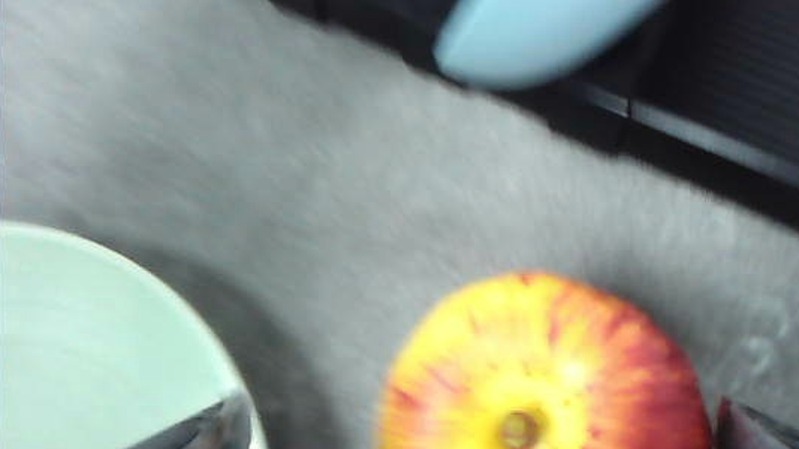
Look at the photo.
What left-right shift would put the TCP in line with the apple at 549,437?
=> Right 1.2 centimeters.
